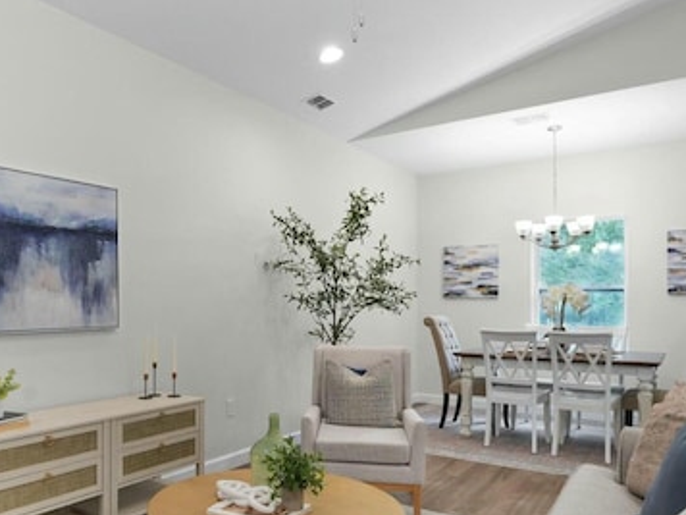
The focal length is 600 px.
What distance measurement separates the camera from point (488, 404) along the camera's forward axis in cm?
532

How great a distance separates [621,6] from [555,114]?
0.95m

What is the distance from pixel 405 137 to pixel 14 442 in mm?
4483

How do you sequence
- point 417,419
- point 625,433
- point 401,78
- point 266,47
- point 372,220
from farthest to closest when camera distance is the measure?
point 372,220
point 401,78
point 266,47
point 417,419
point 625,433

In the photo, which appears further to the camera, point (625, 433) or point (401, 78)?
point (401, 78)

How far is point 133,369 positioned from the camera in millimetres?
3457

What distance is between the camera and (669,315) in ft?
20.6

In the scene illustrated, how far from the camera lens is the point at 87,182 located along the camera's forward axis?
3224mm

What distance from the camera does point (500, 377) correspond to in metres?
5.36

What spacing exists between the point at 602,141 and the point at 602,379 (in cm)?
246

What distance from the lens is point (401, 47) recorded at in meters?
4.43

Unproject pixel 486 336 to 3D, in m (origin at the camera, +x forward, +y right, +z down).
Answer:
(5.28, 1.17, 0.68)

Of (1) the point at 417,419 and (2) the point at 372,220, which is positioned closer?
(1) the point at 417,419

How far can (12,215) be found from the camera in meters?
2.80

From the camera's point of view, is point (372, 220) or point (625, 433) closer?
point (625, 433)

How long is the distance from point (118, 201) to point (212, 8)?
1248mm

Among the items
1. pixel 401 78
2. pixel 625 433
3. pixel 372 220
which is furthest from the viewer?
pixel 372 220

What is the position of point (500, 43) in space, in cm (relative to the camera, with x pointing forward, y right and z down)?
(472, 108, -152)

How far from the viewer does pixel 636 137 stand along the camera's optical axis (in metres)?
6.25

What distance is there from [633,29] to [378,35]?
1941 millimetres

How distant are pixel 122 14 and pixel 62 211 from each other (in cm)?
118

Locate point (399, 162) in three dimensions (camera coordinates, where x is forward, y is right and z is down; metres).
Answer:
(6.86, 0.57, -1.01)

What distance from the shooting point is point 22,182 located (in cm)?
286
